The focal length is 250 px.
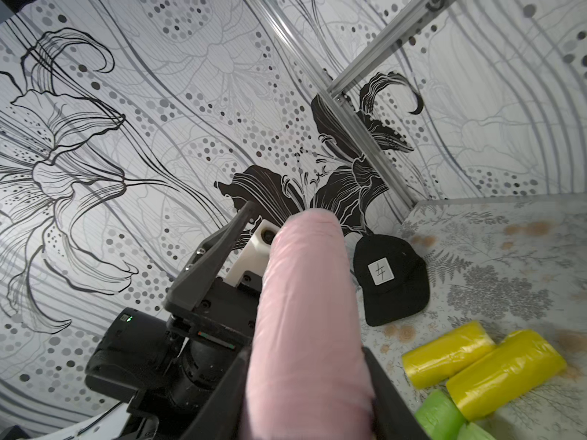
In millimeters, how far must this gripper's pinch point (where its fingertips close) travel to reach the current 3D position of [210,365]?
151

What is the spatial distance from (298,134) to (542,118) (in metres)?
0.515

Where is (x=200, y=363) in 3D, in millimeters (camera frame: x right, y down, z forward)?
(-78, 114, 214)

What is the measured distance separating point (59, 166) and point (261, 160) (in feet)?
1.392

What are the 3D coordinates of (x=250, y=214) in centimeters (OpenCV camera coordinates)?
(-3.1, -0.4, 17.8)

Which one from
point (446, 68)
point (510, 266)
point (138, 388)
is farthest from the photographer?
point (446, 68)

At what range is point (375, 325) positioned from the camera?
1.817 ft

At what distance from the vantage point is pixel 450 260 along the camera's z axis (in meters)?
0.531

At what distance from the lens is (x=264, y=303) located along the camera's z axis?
0.367ft

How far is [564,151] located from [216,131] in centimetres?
71.5

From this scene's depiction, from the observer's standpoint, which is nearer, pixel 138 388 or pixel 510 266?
pixel 138 388

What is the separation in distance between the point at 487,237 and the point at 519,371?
0.278 meters

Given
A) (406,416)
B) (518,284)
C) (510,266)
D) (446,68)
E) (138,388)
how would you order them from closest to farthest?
(406,416) → (138,388) → (518,284) → (510,266) → (446,68)

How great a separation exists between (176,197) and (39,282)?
306mm

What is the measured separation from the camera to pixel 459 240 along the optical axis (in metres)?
0.549

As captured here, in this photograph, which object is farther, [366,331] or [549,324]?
[366,331]

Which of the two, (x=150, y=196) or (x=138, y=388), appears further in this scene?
(x=150, y=196)

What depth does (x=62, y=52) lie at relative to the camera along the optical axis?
53.0cm

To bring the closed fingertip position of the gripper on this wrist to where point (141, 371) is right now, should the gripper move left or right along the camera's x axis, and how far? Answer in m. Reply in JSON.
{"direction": "left", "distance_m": 0.134}

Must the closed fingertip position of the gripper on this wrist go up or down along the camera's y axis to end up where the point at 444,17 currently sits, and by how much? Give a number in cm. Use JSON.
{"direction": "up", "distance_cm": 37.1}

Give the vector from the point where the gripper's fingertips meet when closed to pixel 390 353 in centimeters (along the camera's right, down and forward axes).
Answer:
(19.1, 20.1, 39.4)

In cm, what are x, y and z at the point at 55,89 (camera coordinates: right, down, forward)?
(-48.6, -25.0, 52.9)

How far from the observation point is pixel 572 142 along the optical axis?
0.397 m

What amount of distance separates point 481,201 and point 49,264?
0.975 meters

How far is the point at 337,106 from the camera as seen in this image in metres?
0.715

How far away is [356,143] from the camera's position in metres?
0.764

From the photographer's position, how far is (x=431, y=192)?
0.731 m
